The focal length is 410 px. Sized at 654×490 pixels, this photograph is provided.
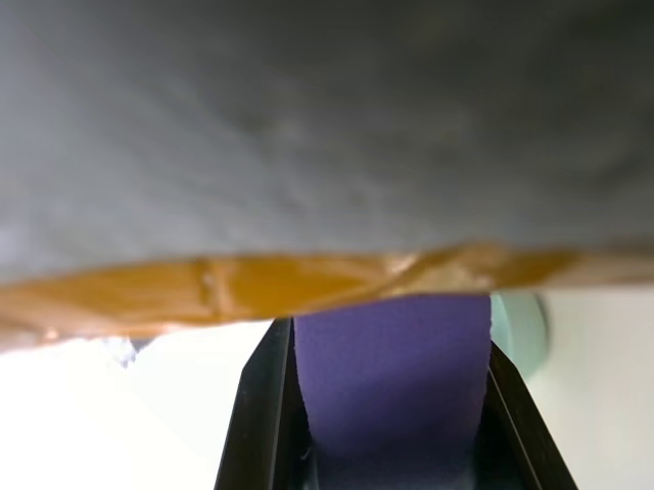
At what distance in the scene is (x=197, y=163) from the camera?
0.07m

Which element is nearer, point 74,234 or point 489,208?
point 489,208

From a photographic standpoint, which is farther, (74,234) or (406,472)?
(74,234)

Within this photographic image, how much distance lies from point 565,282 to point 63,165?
3.71 inches

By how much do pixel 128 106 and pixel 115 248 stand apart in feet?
0.10

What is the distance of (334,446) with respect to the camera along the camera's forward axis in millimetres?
61

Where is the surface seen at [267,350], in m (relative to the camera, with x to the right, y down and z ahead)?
(-0.010, 0.017, 0.065)

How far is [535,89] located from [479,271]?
0.03 meters

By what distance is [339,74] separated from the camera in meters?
0.06

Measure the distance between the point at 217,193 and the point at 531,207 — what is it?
5.0 cm

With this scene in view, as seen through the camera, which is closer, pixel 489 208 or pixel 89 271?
pixel 489 208

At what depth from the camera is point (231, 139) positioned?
6.3 cm

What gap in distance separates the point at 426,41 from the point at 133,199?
0.185 feet

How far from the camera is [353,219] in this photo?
0.206 feet

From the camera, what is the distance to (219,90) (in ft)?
0.20

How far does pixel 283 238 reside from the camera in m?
0.07

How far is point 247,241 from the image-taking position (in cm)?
6.8

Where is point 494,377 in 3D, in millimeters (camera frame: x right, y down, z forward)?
(27, 21, 64)

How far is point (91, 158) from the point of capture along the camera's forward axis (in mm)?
71

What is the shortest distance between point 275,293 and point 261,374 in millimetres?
13

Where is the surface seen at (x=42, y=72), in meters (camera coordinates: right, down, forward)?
(-0.046, -0.028, 0.064)
